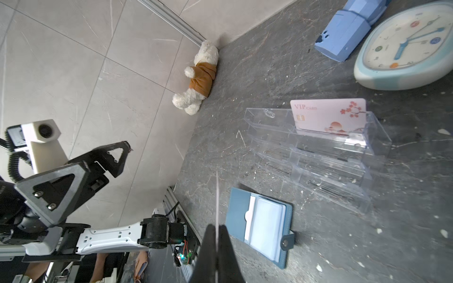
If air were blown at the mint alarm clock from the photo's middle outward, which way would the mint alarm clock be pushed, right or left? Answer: right
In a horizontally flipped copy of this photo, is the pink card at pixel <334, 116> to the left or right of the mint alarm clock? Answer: right
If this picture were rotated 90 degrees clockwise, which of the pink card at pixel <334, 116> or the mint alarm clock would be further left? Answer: the pink card
